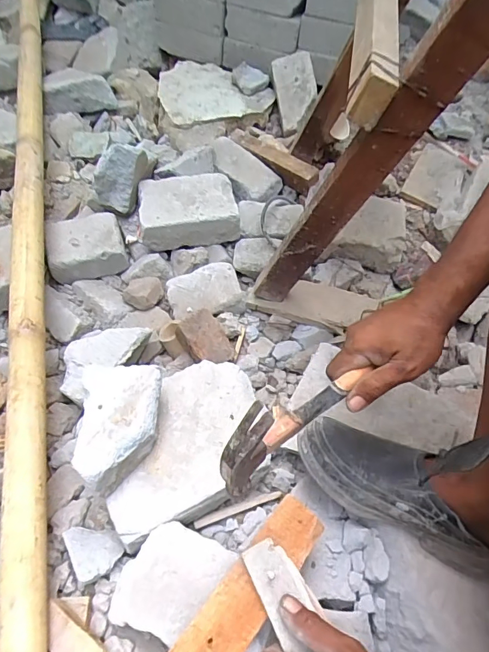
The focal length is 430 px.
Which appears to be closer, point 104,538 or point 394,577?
point 394,577

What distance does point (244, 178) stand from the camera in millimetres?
964

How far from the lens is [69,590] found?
21.44 inches

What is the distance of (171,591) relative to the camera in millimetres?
491

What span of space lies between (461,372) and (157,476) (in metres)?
0.56

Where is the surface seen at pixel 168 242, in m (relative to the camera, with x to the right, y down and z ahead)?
(-0.157, -0.172, 0.879)

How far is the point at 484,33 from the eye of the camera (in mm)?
401

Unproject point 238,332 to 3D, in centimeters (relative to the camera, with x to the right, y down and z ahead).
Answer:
(-1.1, 1.3, 80.9)

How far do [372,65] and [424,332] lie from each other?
0.29m

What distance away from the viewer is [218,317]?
0.83 metres

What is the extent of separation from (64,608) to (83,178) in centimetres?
87.9

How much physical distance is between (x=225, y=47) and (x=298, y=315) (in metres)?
0.93

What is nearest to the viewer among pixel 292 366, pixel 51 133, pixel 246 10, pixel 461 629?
pixel 461 629

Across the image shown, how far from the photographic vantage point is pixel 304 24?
119.2 centimetres

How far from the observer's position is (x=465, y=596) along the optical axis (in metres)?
0.50

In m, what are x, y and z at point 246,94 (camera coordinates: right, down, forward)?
(0.005, -0.622, 1.147)

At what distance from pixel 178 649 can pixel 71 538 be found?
234 mm

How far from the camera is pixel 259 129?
114.2 cm

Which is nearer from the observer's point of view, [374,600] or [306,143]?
[374,600]

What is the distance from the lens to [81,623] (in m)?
0.50

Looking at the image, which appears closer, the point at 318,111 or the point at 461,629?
the point at 461,629

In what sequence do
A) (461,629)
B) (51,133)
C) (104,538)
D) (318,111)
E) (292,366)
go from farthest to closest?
(51,133), (318,111), (292,366), (104,538), (461,629)

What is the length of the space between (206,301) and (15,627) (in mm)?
560
